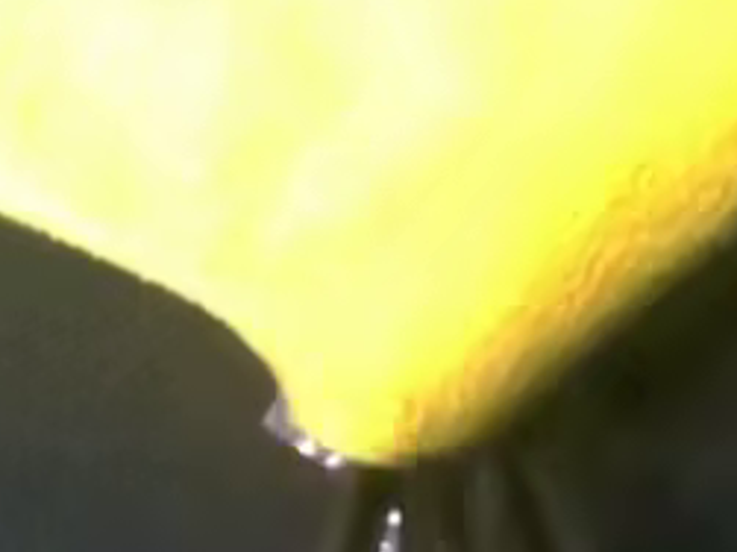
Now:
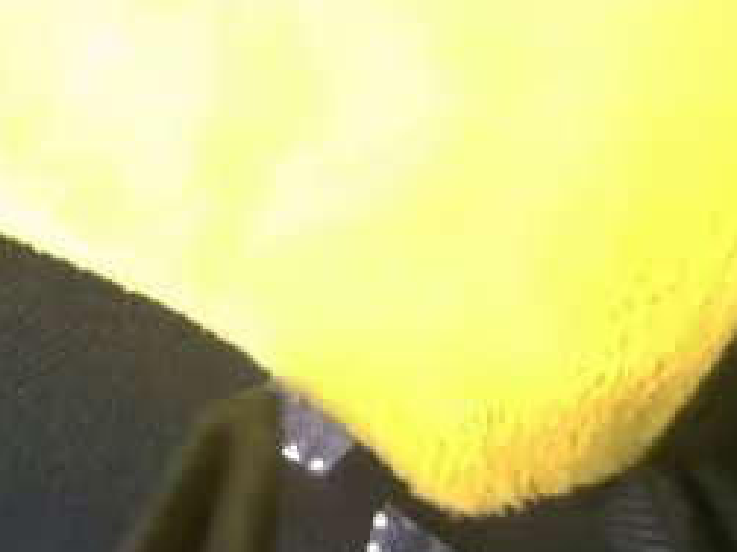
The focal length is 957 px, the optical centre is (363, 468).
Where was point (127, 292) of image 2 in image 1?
[144, 281]
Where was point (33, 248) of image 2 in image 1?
[49, 234]
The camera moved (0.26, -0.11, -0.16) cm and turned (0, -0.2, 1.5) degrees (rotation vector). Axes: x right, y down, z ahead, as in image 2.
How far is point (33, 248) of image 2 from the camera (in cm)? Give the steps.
Match in image 1: (49, 234)
Lens distortion: small
Without the rotation = (49, 234) rotated by (0, 0.2, -1.5) degrees = (47, 243)
Disparity in x = 47 - 33 = 14 px
Pixels from centre = 47 - 363 = -316 px
Depth = (focal length * move right - pixels from centre * move ahead) / disparity = (957 * 0.26 - (-316) * (-0.16)) / 14 = (248.82 - 50.56) / 14 = 198.26 / 14 = 14.2 cm
